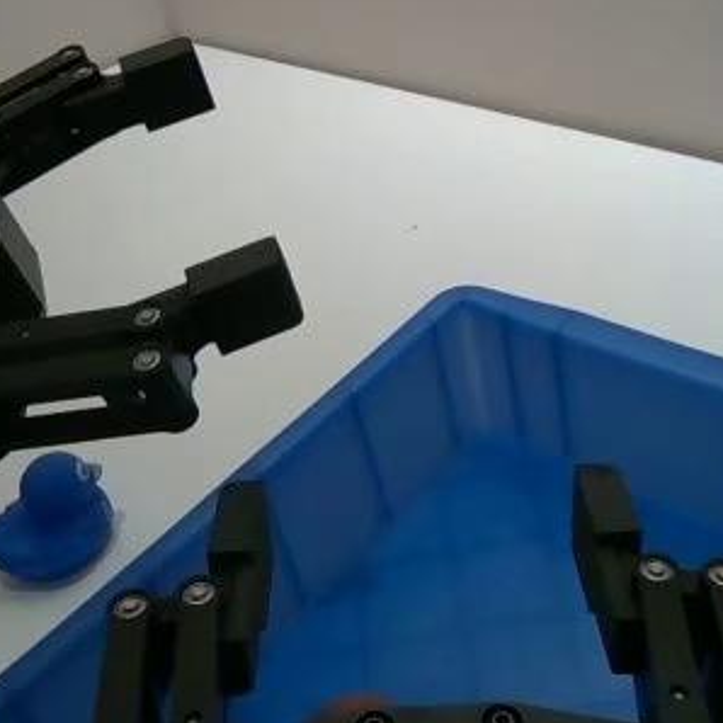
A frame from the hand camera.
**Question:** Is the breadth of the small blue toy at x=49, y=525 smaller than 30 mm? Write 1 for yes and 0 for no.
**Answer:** 0

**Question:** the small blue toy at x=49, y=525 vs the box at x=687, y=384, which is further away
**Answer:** The small blue toy is more distant.

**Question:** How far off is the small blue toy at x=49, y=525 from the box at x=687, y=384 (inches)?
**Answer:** 9.9 in

